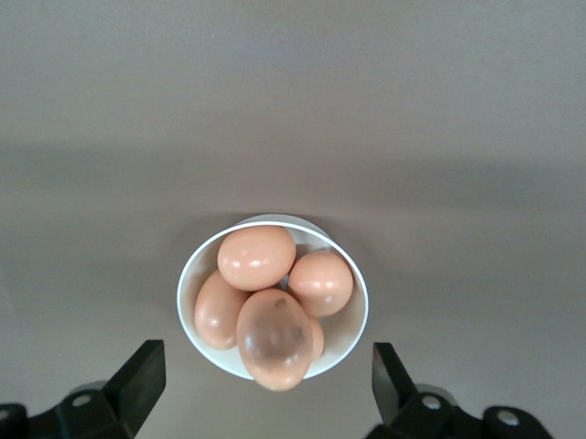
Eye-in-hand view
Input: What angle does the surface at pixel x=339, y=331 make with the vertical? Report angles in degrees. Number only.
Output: 42
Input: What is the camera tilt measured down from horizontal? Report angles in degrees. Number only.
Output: 69
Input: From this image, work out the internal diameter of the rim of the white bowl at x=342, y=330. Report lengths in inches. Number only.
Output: 4
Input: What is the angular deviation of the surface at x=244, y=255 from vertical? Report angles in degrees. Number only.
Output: 60
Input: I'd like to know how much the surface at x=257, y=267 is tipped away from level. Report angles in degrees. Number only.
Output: 19
